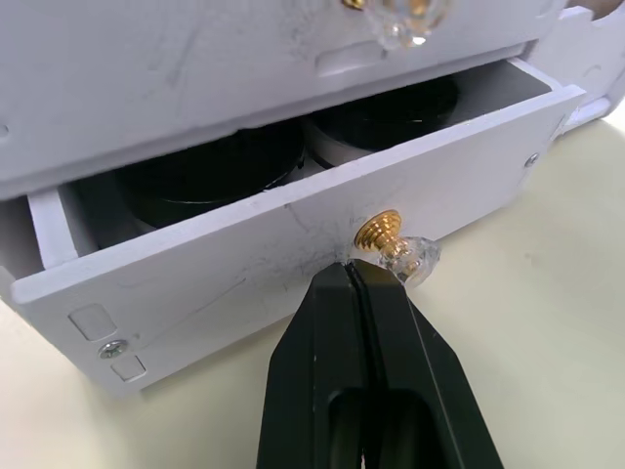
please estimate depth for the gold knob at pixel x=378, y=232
Roughly 9.3 cm from the viewpoint.
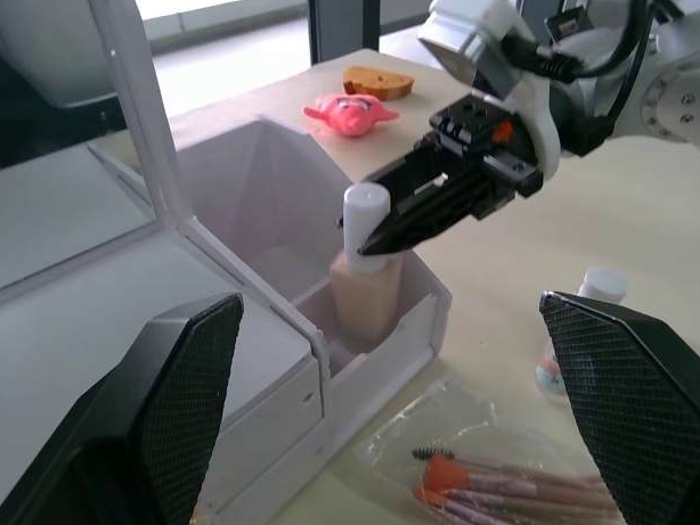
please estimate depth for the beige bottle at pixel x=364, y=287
Roughly 27.3 cm from the viewpoint.
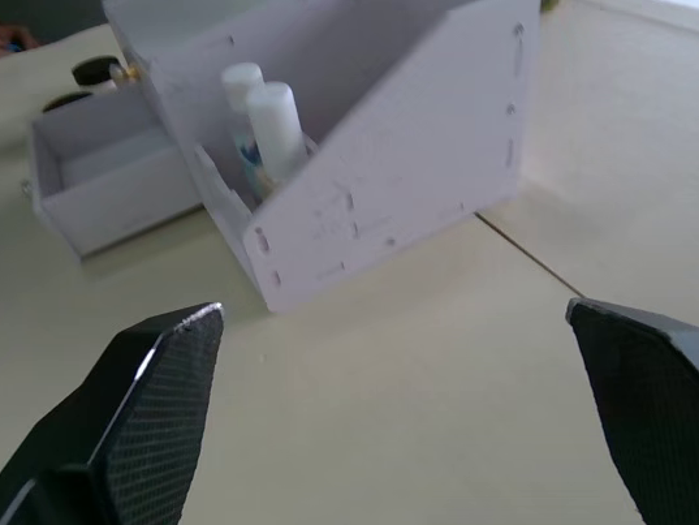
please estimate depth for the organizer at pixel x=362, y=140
Roughly 26.2 cm from the viewpoint.
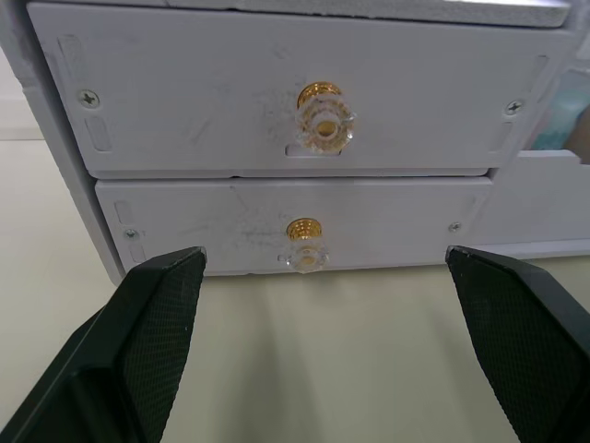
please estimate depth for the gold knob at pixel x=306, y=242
Roughly 13.7 cm from the viewpoint.
